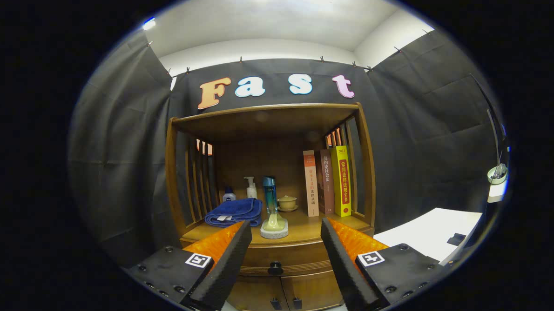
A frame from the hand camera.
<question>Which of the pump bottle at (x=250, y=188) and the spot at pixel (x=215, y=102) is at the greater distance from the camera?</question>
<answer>spot at pixel (x=215, y=102)</answer>
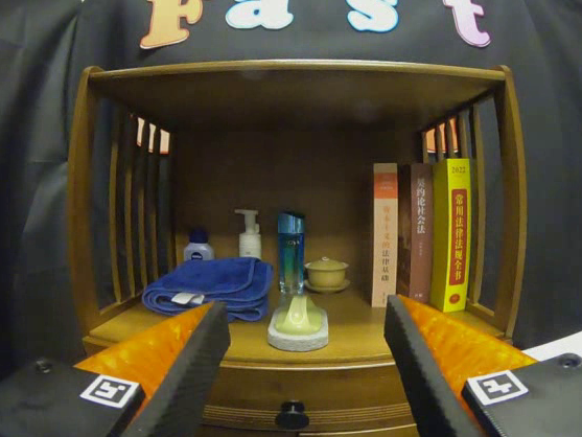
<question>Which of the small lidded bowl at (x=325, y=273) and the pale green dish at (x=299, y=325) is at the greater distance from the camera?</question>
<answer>small lidded bowl</answer>
